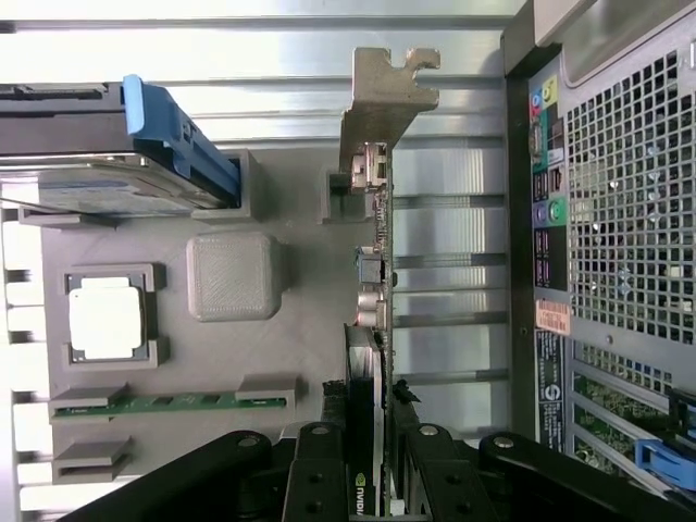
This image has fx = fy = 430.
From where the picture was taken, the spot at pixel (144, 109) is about 119 mm away.
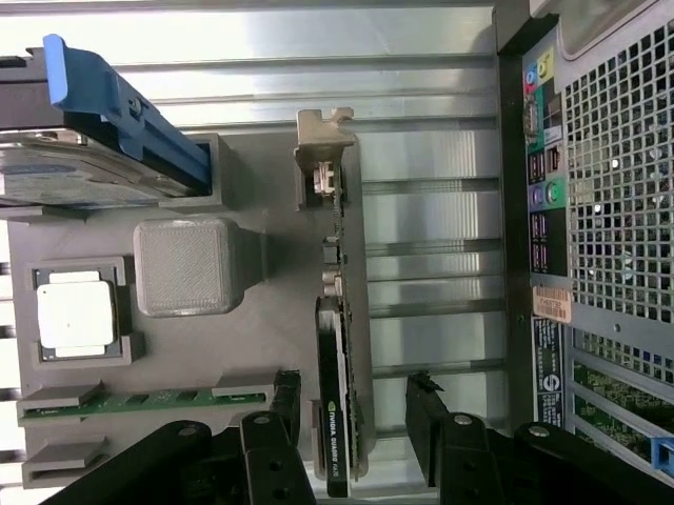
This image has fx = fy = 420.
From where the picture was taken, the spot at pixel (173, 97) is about 257 mm away.
